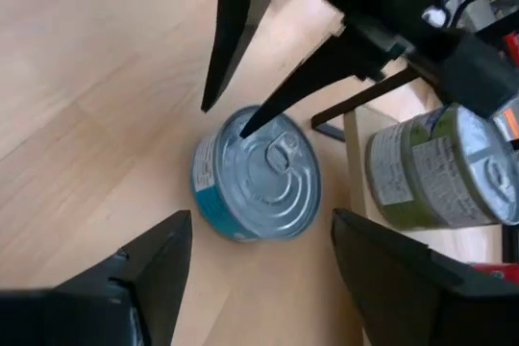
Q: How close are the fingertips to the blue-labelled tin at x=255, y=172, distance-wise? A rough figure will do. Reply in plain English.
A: Measured at the fingertips, my distance to the blue-labelled tin at x=255, y=172 is 8 cm.
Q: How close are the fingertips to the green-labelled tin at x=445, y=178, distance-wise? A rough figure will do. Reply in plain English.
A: Measured at the fingertips, my distance to the green-labelled tin at x=445, y=178 is 15 cm.
